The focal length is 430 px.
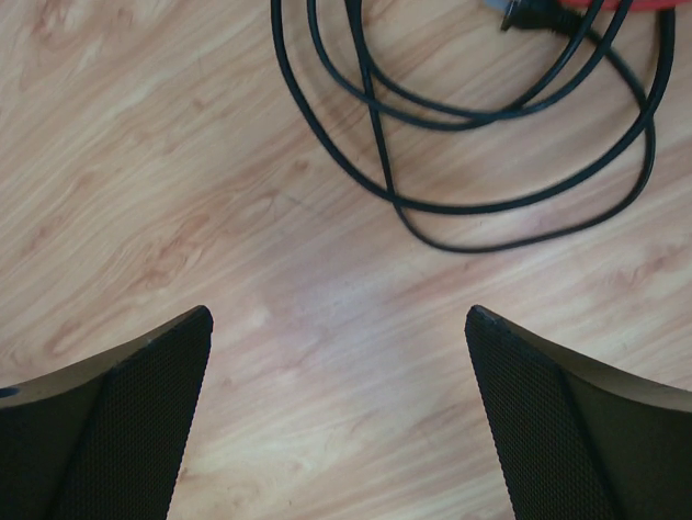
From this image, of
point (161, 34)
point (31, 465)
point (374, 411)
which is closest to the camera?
point (31, 465)

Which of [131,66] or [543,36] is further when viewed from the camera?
[131,66]

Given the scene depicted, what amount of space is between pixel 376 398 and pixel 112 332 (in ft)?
0.739

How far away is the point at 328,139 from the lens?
0.261 m

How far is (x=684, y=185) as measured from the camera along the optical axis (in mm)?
243

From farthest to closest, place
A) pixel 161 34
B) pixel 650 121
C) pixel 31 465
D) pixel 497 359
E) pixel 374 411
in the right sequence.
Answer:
1. pixel 374 411
2. pixel 161 34
3. pixel 650 121
4. pixel 497 359
5. pixel 31 465

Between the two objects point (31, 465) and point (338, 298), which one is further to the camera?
point (338, 298)

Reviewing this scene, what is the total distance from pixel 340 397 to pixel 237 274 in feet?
0.398

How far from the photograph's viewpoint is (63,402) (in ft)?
0.229

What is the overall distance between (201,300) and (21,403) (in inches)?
10.55

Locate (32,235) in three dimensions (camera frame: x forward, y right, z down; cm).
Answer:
(34.2, -25.8, -2.0)

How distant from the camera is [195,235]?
0.313 meters

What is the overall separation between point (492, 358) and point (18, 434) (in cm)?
10.9

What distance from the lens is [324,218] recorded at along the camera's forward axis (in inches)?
11.44

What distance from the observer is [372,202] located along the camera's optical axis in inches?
11.08

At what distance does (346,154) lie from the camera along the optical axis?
27.7 centimetres

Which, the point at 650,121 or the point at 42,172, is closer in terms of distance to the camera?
the point at 650,121

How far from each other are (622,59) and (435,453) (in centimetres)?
28.4

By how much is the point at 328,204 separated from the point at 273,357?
0.126m

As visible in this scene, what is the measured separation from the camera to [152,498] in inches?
4.01

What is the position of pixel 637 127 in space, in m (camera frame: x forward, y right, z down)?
(0.230, 0.159, -0.072)

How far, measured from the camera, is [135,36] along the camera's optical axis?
0.931ft

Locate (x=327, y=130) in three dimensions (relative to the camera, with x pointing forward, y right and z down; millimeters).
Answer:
(275, -12, -84)
